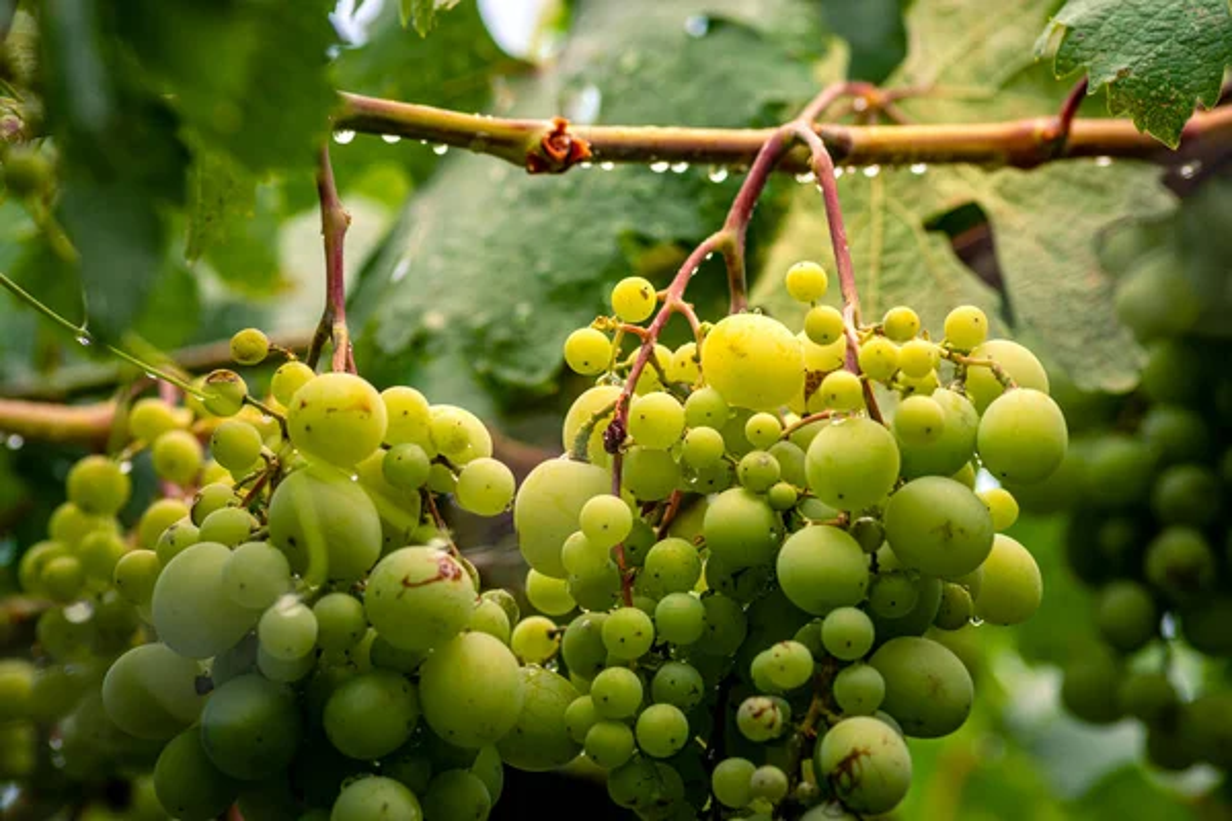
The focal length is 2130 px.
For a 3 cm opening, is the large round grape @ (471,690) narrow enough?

yes

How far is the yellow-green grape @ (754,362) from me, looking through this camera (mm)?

327 mm

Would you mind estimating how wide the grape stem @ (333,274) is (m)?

0.003 m

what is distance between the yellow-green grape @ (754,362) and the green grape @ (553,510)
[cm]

4.0 cm

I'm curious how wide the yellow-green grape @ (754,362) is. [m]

0.014 m

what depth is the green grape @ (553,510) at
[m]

0.337 m

